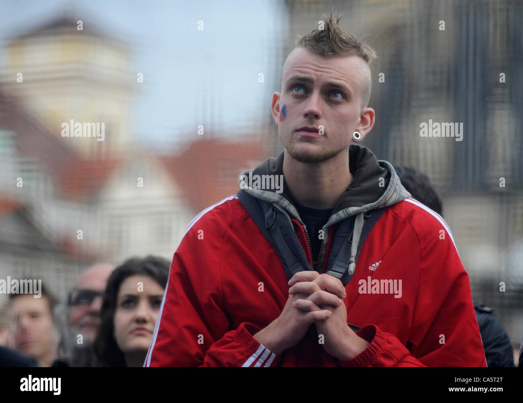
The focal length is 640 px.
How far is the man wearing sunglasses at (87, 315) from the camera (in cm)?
243.9
